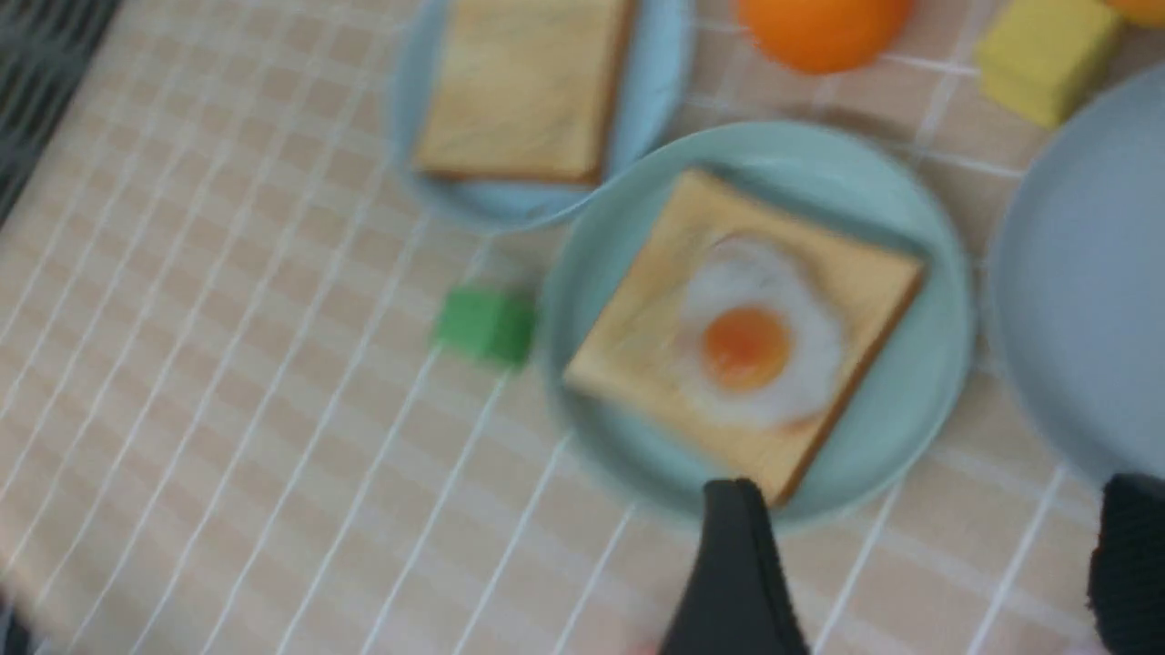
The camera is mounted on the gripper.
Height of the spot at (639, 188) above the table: 0.016 metres
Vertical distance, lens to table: 0.344 metres
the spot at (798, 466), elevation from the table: 0.018 metres
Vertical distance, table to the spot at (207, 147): 0.000 metres
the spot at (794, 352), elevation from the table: 0.023 metres
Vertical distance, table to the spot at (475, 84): 0.021 metres
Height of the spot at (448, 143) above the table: 0.021 metres
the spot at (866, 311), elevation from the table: 0.020 metres
